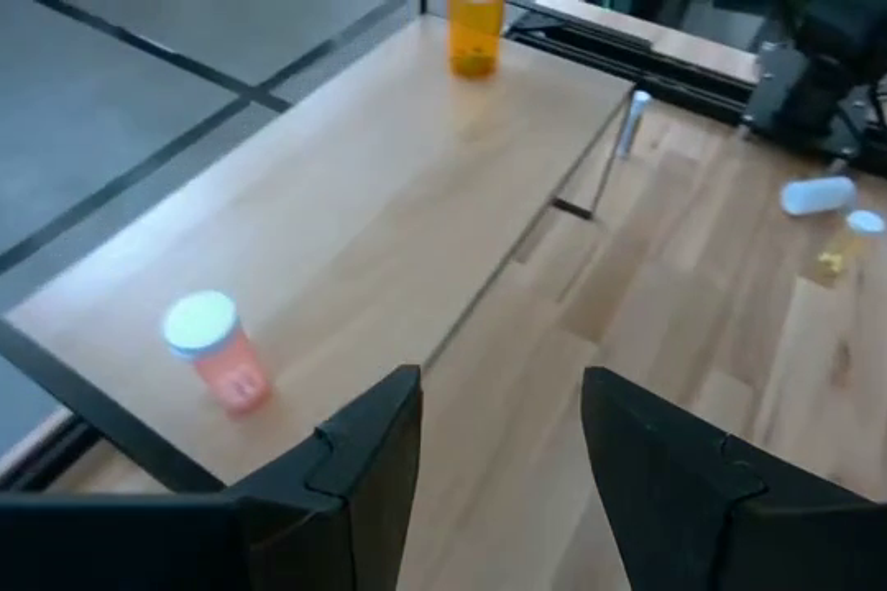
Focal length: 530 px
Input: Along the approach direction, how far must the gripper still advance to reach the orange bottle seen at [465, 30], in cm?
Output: 34.3cm.
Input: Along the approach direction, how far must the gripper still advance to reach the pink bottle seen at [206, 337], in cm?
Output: 8.1cm.
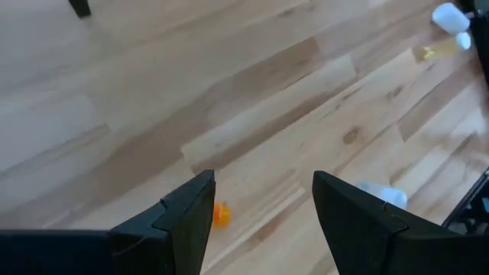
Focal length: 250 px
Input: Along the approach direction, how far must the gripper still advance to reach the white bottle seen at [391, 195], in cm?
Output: 17.7cm.
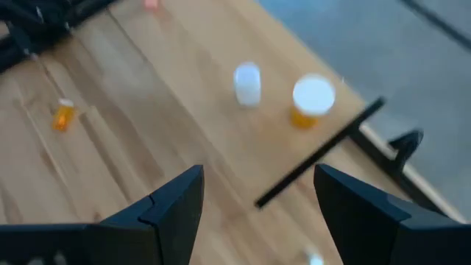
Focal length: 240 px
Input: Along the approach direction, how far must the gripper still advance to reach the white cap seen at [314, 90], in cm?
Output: 16.2cm.
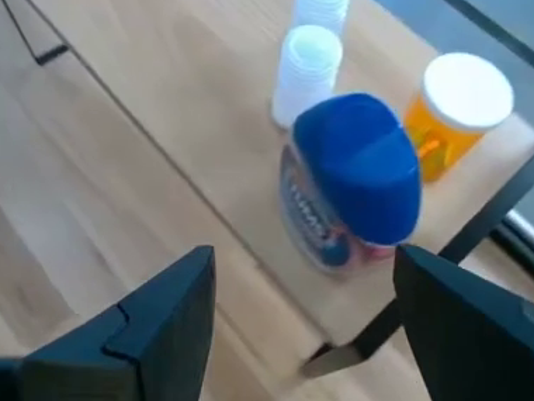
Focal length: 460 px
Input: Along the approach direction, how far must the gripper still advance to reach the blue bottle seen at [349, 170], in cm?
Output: 6.7cm.
